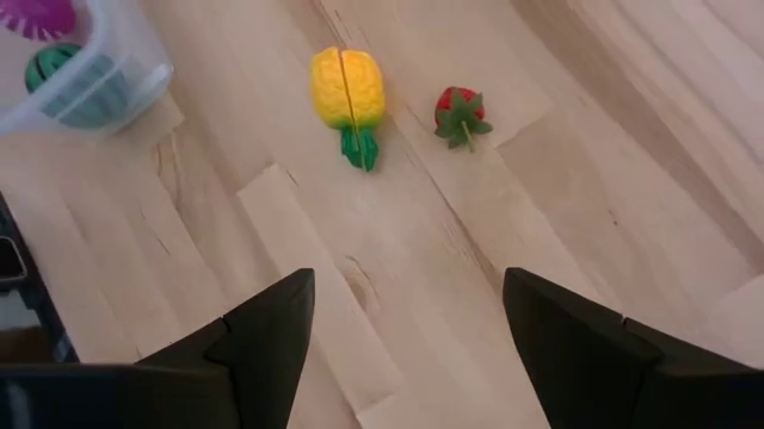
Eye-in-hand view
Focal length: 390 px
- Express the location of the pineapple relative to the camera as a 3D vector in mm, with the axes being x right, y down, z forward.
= (-19, -81, 244)
